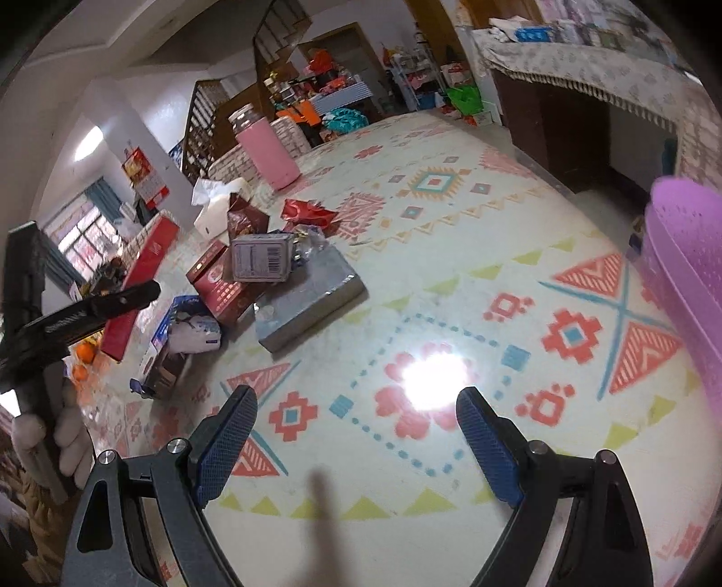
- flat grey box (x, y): x=312, y=298
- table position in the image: x=451, y=217
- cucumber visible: No
